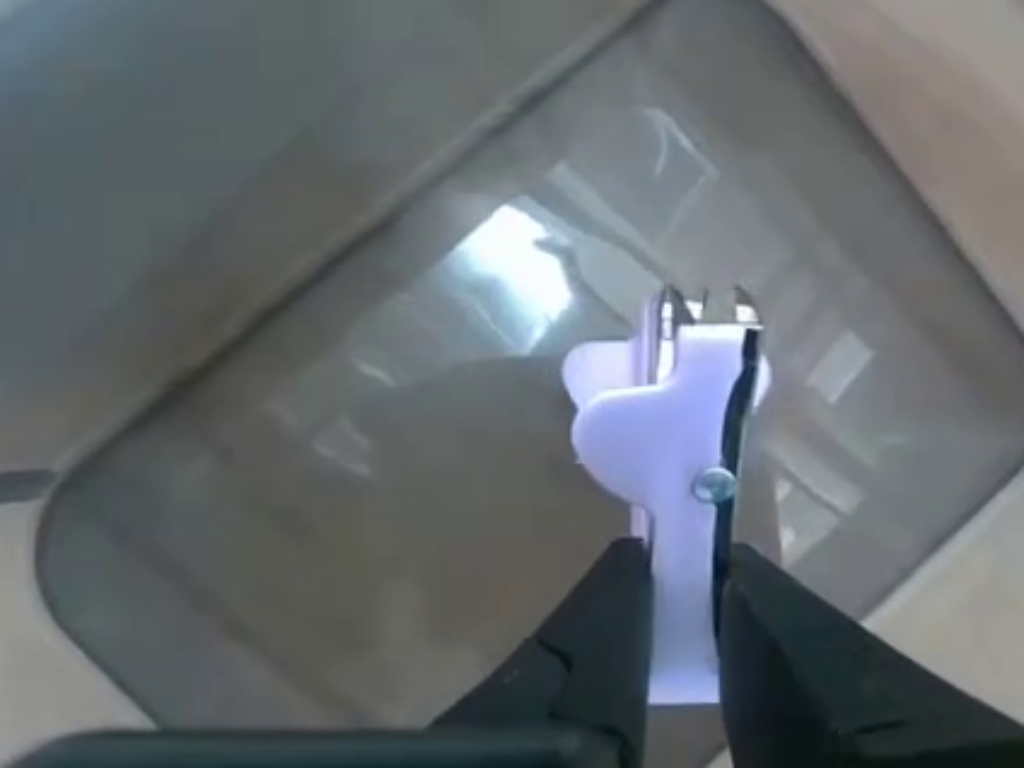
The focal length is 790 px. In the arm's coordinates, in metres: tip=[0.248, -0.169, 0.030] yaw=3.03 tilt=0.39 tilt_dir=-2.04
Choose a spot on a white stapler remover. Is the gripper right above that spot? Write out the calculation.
White stapler remover: at (655, 448)
Where the gripper would land: (631, 536)
Error right in the image ≈ -0.006 m, ignoring height (the point only appears right of the landing spot because of the viewpoint)
Error up in the image ≈ 0.017 m
Image right, in the arm's axes = (cos(yaw), sin(yaw)) = (cos(3.03), sin(3.03)) = (-0.994, 0.111)
Image up, in the arm's axes = (-sin(yaw), cos(yaw)) = (-0.111, -0.994)
Move = error right · image right + error up · image up = -0.006 · (-0.994, 0.111) + 0.017 · (-0.111, -0.994) = (0.004, -0.018) m
Goal = tip + move = (0.248, -0.169) + (0.004, -0.018) = (0.252, -0.187) m
Length of the move = √(0.004² + (-0.018)²) = 0.018 m
Lined up (within 0.02 m)? 0.018 < 0.02, so yes
